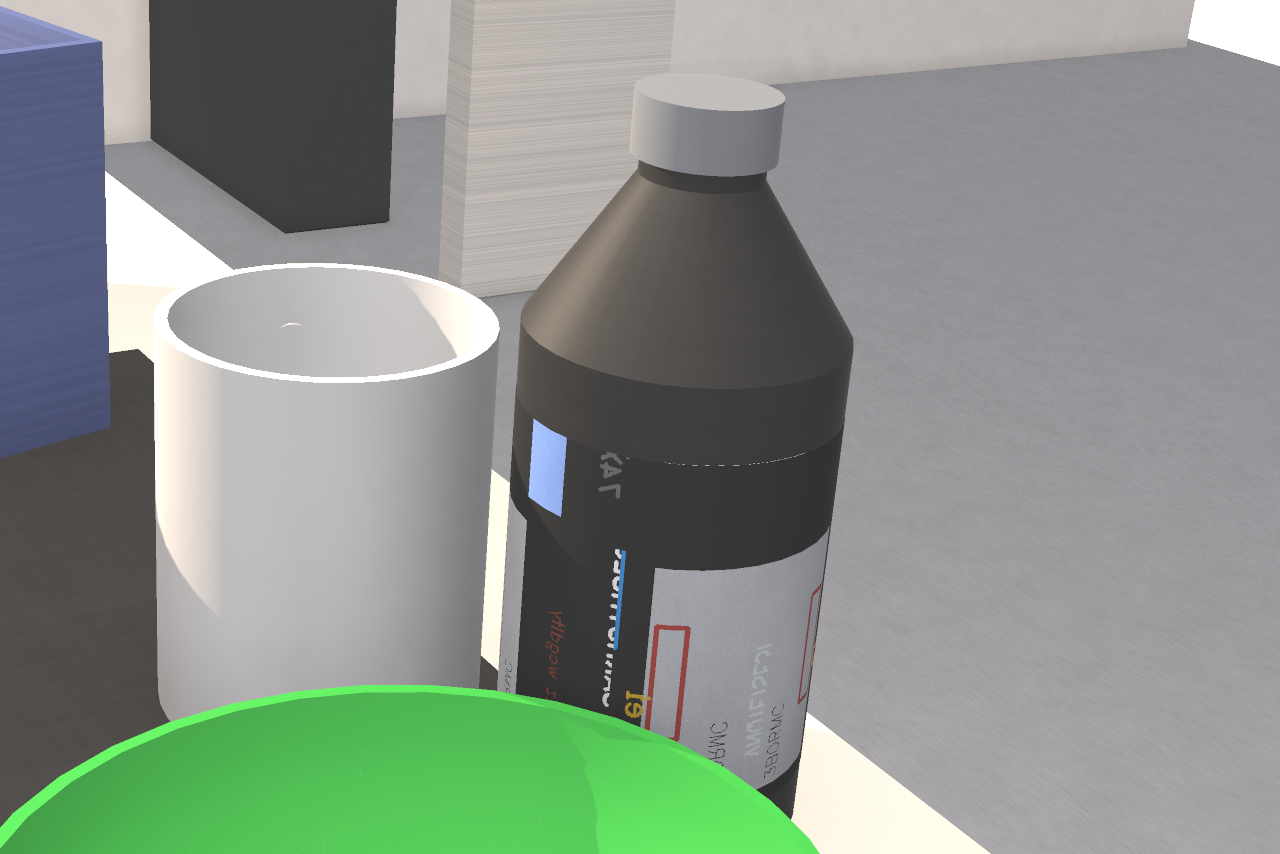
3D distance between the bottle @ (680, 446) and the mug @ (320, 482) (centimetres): 9
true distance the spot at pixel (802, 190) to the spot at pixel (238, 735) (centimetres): 365
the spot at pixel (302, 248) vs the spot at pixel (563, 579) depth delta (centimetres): 301
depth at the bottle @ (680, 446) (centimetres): 40
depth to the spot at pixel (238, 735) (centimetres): 41
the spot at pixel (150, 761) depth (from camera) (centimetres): 40
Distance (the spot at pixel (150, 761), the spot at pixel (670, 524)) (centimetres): 11
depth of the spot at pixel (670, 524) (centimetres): 40
